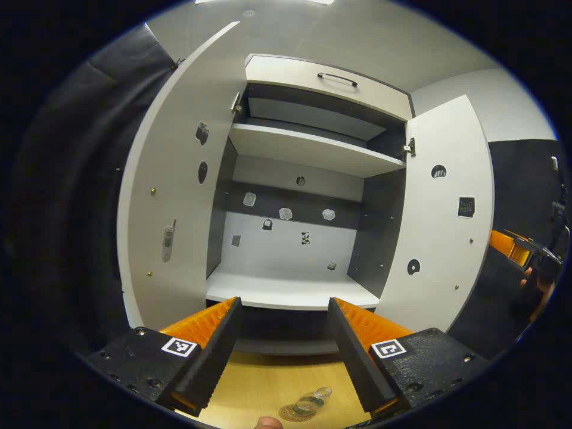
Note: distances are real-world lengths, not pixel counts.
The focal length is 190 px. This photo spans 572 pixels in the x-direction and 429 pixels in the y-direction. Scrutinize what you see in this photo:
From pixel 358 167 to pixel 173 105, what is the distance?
55.0 cm

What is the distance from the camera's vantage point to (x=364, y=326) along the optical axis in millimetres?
90

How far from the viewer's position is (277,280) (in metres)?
0.532

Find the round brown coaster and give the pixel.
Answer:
(289, 413)

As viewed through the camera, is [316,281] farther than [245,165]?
No

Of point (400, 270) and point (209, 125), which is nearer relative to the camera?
point (209, 125)

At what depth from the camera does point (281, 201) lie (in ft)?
2.124

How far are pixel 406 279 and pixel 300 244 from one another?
38.3cm

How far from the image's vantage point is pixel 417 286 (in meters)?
0.294

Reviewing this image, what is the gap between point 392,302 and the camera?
0.346 m

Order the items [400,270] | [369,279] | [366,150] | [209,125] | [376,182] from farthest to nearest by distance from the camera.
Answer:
[376,182] → [369,279] → [366,150] → [400,270] → [209,125]

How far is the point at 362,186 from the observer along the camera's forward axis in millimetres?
667

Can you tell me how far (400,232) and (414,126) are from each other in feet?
1.067

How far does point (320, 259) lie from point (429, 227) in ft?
1.341

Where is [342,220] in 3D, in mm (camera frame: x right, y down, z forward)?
(203, 23, 657)

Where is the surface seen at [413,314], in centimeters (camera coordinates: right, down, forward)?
(25.8, 23.0, 27.0)

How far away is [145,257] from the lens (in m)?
0.141

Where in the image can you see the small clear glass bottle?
(311, 400)

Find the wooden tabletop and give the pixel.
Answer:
(264, 387)

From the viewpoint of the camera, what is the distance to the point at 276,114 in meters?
0.567
